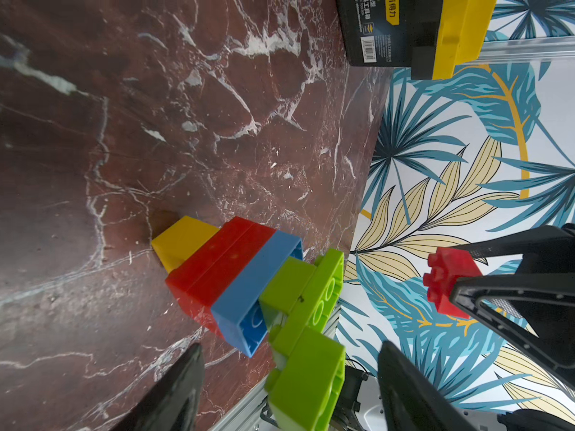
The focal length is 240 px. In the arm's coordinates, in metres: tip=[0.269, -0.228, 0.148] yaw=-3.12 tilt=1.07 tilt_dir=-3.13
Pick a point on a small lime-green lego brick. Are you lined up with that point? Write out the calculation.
Small lime-green lego brick: pixel (302, 388)
Where the gripper would land if it went straight down: (108, 252)
Offset right in the picture ≈ -0.005 m, after correcting for the viewing angle (in raw pixels, the point is right of the landing spot)
Offset up in the picture ≈ -0.009 m
Picture right, in the arm's axes = (cos(yaw), sin(yaw)) = (cos(-3.12), sin(-3.12)) = (-1.000, -0.022)
Picture up, in the arm's axes = (-sin(yaw), cos(yaw)) = (0.022, -1.000)
Move = offset right · picture right + offset up · picture up = -0.005 · (-1.000, -0.022) + (-0.009) · (0.022, -1.000) = (0.005, 0.009) m
Target = tip + move = (0.269, -0.228) + (0.005, 0.009) = (0.274, -0.219) m
Length of the move = √(0.005² + 0.009²) = 0.010 m
Lined up (within 0.02 m)? 0.010 < 0.02, so yes
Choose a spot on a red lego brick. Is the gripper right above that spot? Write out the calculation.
Red lego brick: pixel (451, 264)
Where the gripper would land if it went straight down: (108, 252)
Offset right in the picture ≈ 0.109 m
Offset up in the picture ≈ -0.012 m
Picture right, in the arm's axes = (cos(yaw), sin(yaw)) = (cos(-3.12), sin(-3.12)) = (-1.000, -0.022)
Picture up, in the arm's axes = (-sin(yaw), cos(yaw)) = (0.022, -1.000)
Move = offset right · picture right + offset up · picture up = 0.109 · (-1.000, -0.022) + (-0.012) · (0.022, -1.000) = (-0.109, 0.010) m
Target = tip + move = (0.269, -0.228) + (-0.109, 0.010) = (0.160, -0.218) m
Length of the move = √((-0.109)² + 0.010²) = 0.109 m
Lined up (within 0.02 m)? 0.109 ≥ 0.02, so no
